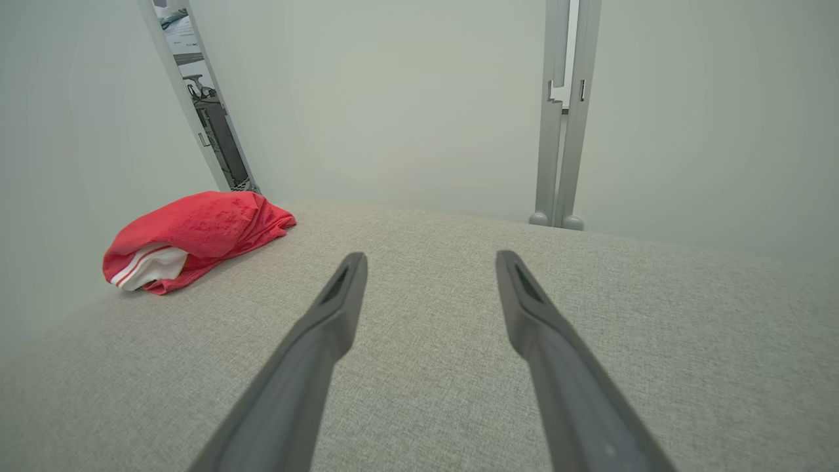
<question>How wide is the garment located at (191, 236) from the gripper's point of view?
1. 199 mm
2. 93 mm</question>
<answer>2.</answer>
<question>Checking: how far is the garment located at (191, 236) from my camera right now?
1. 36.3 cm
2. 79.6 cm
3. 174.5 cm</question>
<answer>1.</answer>
